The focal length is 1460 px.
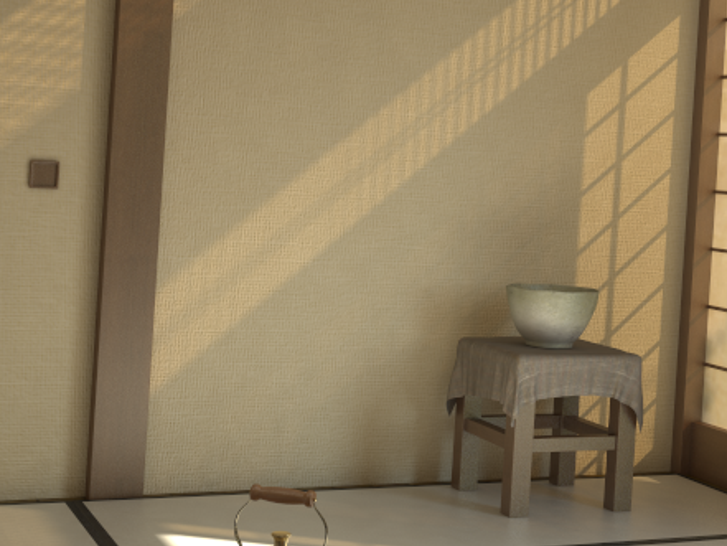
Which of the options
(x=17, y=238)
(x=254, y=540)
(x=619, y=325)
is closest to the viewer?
(x=254, y=540)

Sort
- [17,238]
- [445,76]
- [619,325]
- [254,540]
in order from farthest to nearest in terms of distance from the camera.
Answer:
[619,325], [445,76], [17,238], [254,540]

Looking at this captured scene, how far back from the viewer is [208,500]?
5.43m

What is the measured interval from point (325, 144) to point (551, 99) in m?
1.00

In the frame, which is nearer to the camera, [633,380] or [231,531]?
[231,531]

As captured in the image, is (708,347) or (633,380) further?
(708,347)

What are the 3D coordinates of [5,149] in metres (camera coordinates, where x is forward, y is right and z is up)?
(5.24, -1.24, 0.44)

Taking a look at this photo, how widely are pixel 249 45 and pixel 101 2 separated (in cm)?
56

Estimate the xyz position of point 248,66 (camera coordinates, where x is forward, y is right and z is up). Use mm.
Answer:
(5515, -431, 774)

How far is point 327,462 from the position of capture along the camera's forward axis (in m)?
5.78

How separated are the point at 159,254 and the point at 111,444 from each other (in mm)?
696

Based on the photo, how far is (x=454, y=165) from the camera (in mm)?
5856

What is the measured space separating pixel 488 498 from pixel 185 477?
114cm

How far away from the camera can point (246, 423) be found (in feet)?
18.5

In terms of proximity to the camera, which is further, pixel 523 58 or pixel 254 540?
pixel 523 58

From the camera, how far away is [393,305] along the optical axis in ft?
19.1

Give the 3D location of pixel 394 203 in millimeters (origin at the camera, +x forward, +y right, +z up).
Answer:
(5777, 125, 273)

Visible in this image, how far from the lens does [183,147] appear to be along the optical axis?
5457 mm

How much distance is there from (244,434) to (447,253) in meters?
1.06

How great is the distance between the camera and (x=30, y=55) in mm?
5240

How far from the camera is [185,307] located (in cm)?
552

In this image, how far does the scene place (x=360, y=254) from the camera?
18.9 ft

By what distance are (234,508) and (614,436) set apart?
1.42 m
